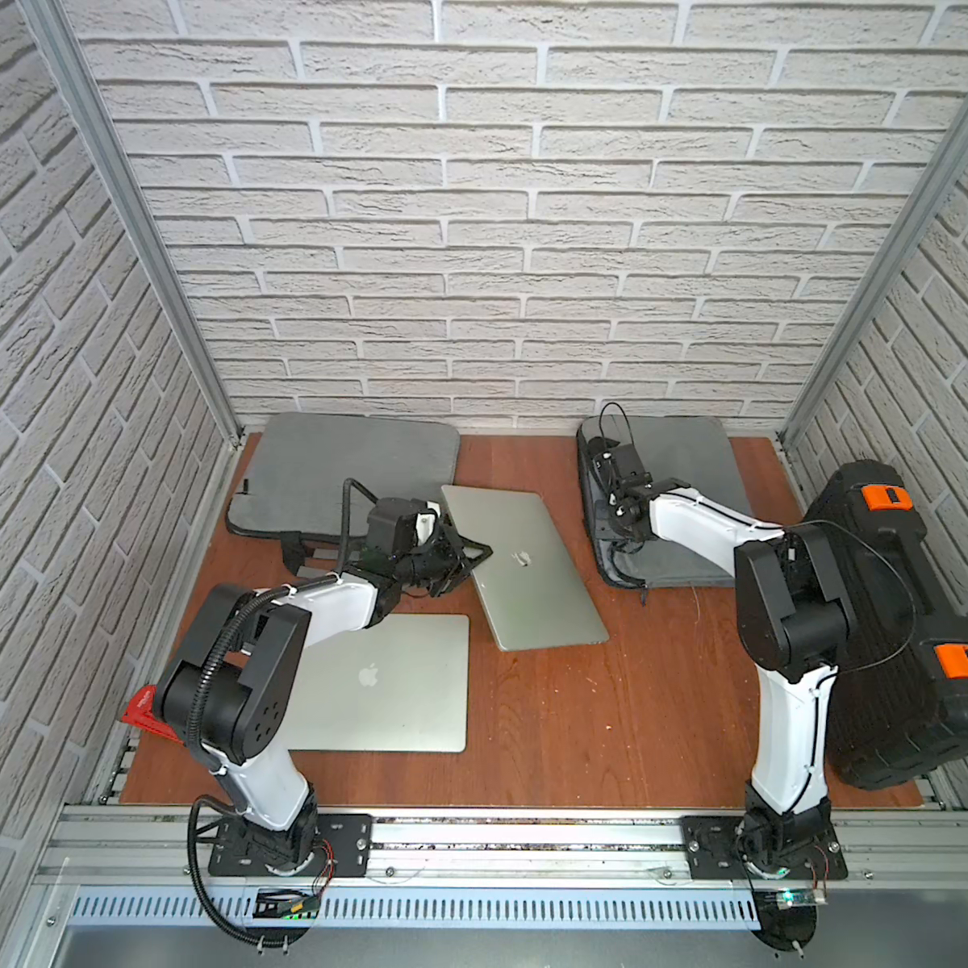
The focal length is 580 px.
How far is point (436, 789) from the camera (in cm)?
80.5
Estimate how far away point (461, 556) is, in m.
0.846
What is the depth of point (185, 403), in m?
1.082
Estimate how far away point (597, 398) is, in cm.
121.2
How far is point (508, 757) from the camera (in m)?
0.831
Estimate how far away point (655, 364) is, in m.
1.151
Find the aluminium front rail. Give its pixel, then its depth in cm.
(70, 861), 74.3 cm
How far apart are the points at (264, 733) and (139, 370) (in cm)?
70.4
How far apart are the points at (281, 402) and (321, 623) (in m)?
0.757
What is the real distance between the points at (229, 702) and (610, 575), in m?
0.677
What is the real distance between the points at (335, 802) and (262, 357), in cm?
79.3
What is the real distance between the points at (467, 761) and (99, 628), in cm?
56.3
